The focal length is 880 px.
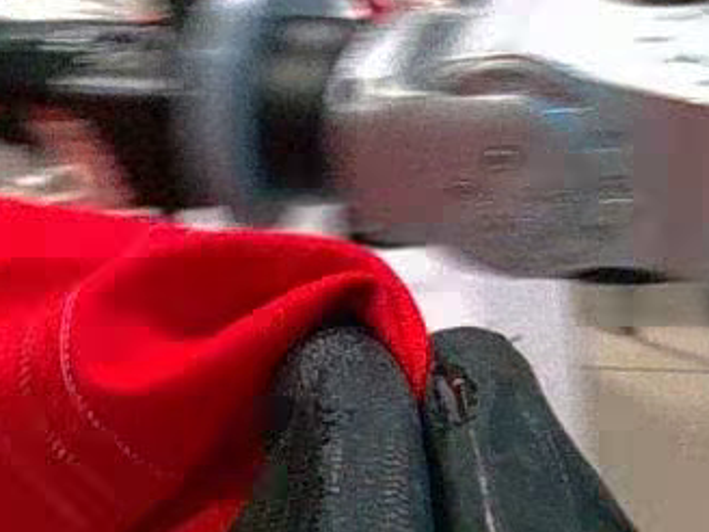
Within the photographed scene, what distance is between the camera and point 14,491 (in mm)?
110

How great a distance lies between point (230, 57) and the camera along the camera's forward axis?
19.8 cm

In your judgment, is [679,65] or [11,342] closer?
[11,342]

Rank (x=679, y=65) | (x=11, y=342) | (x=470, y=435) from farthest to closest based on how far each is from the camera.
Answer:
(x=679, y=65) > (x=11, y=342) > (x=470, y=435)

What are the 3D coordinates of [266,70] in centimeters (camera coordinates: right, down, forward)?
(-2.1, -4.6, 20.6)

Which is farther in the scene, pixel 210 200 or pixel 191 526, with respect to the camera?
pixel 210 200

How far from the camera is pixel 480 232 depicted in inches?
7.86

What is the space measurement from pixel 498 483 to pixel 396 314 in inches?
0.93

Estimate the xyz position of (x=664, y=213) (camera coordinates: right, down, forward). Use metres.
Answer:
(0.063, -0.011, 0.182)

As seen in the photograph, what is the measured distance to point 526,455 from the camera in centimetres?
6.9

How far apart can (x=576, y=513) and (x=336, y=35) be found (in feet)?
0.536

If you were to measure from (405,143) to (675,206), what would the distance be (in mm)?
57

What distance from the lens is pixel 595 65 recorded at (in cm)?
17.3

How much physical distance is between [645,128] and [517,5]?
0.044 m

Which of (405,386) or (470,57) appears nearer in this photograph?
(405,386)

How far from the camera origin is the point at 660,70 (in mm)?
172

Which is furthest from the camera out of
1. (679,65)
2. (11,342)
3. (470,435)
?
(679,65)

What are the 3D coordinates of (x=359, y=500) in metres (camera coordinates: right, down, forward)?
(0.000, 0.017, 0.063)

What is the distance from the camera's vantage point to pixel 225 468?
10.1 centimetres

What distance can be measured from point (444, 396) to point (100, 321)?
4.2 cm

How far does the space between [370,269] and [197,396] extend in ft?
0.075

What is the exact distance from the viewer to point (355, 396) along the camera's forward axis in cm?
7.4

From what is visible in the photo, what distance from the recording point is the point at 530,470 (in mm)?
68
